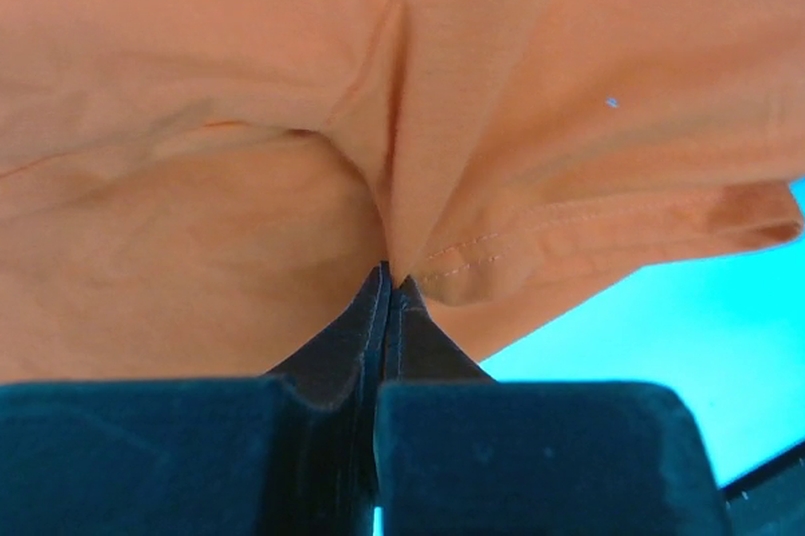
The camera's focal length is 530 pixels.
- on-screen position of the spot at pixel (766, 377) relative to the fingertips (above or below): below
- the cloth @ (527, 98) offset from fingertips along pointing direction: 39 mm
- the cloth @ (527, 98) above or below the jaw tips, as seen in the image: above
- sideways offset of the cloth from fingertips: 39 mm right
